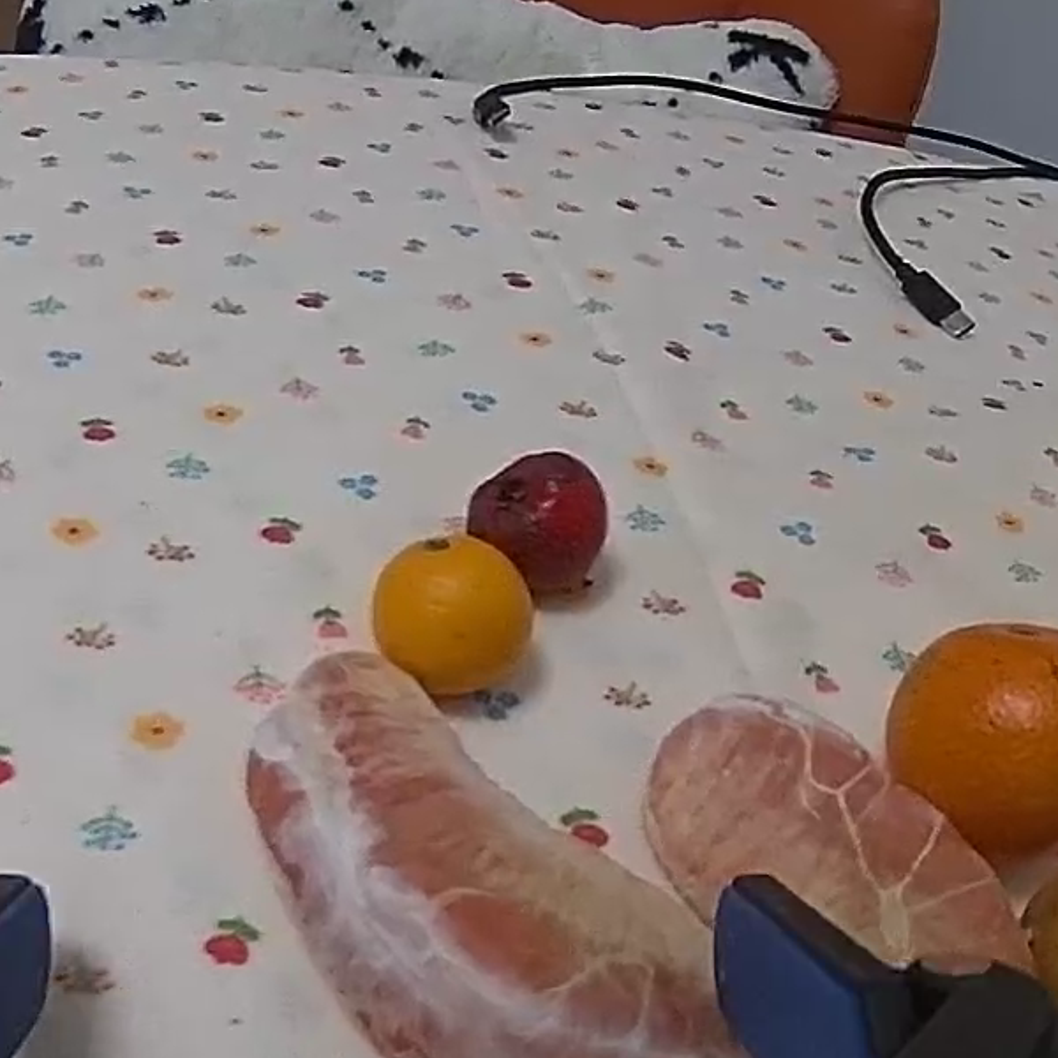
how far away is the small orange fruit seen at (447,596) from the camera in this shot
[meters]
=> 0.201
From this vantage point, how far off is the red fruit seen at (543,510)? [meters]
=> 0.223
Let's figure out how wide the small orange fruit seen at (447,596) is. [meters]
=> 0.026
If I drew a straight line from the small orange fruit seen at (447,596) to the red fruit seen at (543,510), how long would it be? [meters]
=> 0.031
